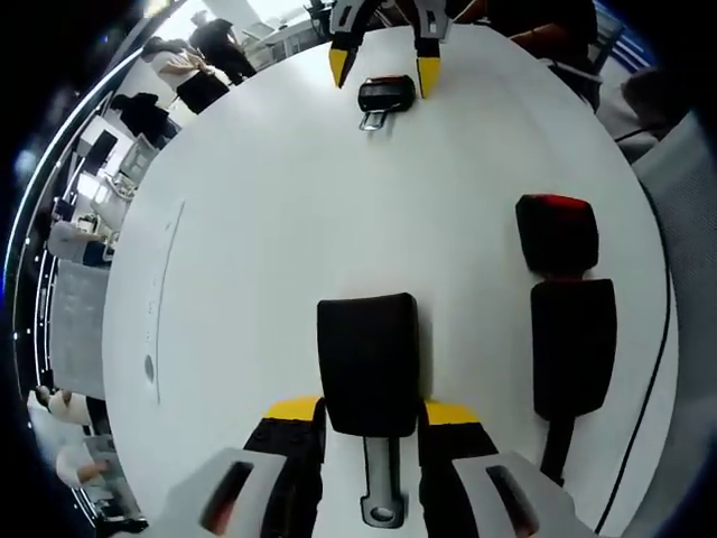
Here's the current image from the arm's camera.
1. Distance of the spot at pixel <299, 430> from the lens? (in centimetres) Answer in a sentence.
In this image, the depth of the spot at pixel <299, 430> is roughly 7 centimetres.
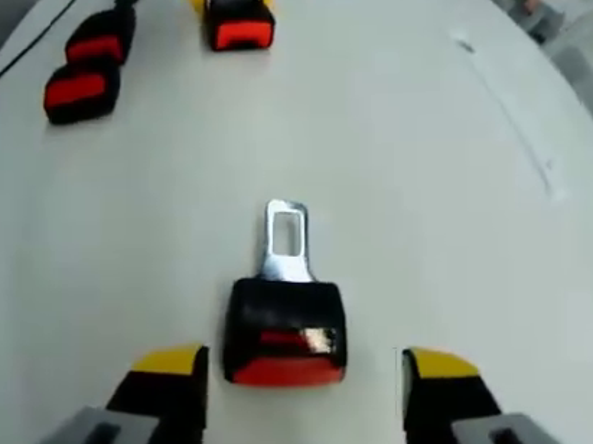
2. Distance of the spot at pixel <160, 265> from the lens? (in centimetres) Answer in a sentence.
In this image, the depth of the spot at pixel <160, 265> is roughly 14 centimetres.
